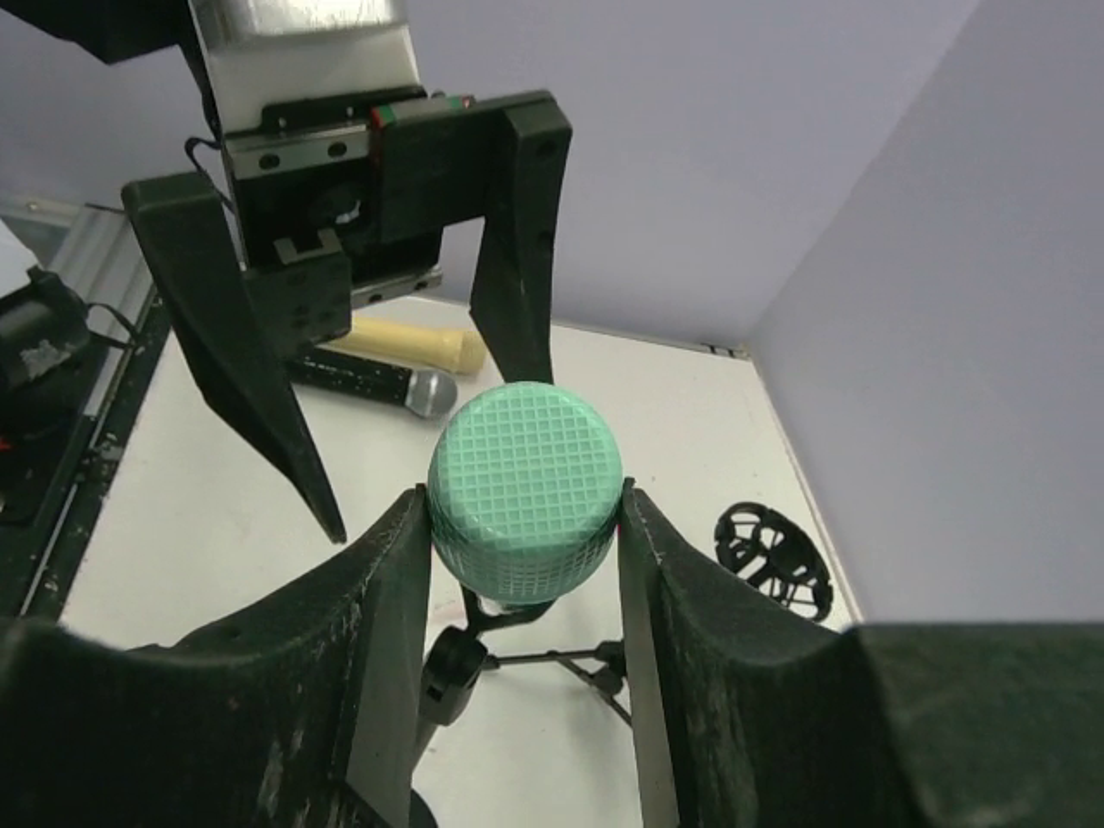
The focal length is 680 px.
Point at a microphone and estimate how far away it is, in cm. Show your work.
Position in the image: (523, 487)
Edge pixels: (525, 383), (525, 606)
Size in pixels = 606 - 383 = 223 px
True size ≈ 4.5 cm
Depth = focal length · true size / size in pixels = 680 · 4.5 / 223 = 13.7 cm
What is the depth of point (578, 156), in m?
0.745
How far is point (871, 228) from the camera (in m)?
0.781
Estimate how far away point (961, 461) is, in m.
0.629
